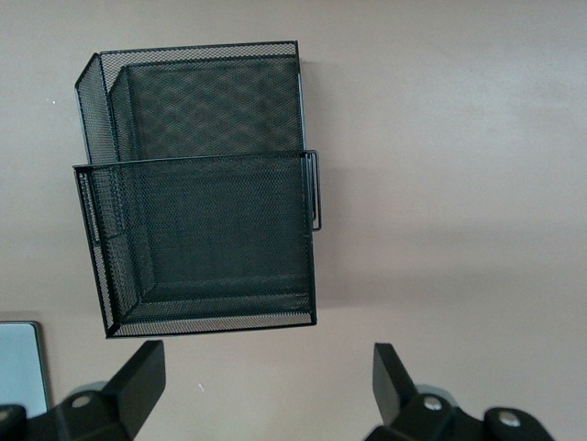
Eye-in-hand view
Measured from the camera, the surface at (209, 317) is forty-two centimetres away.
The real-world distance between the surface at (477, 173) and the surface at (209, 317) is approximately forty-three centimetres.
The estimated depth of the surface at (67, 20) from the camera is forty-eight centimetres.
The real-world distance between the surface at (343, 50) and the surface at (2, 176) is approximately fifty-three centimetres.
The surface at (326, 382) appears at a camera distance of fifty-nine centimetres.
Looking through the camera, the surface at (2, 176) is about fifty-two centimetres away.
